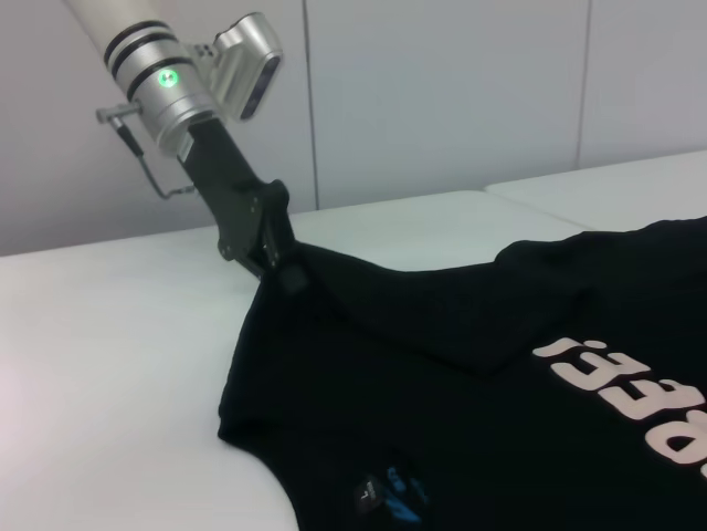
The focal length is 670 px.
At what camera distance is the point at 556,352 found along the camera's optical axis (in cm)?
44.0

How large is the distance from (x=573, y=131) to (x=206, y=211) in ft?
1.735

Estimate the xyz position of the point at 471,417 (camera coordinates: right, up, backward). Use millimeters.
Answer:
(62, -83, -373)

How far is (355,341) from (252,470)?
142 mm

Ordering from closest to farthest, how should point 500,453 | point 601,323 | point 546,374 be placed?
point 500,453 < point 546,374 < point 601,323

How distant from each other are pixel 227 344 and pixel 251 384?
80 mm

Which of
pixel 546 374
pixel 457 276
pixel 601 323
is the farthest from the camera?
pixel 457 276

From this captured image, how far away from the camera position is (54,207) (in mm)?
790

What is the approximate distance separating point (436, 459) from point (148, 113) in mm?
343

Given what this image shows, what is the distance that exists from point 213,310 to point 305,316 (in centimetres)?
9.0

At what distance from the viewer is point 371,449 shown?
34.7 cm

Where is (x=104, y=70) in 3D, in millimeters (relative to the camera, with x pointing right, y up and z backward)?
(-285, 220, -753)

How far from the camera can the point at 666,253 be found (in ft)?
1.994

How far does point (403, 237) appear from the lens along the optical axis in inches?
27.83

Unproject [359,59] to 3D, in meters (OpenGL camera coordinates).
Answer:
(0.000, 0.260, -0.841)

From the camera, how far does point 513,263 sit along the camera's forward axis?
56.4 centimetres

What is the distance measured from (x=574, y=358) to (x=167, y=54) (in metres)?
0.371

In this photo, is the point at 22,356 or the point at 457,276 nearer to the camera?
the point at 22,356

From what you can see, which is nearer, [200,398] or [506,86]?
[200,398]

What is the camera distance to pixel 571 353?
43.7cm

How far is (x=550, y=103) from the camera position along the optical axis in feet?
3.076

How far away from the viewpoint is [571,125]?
96.0cm

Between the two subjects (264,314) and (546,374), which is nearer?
(546,374)
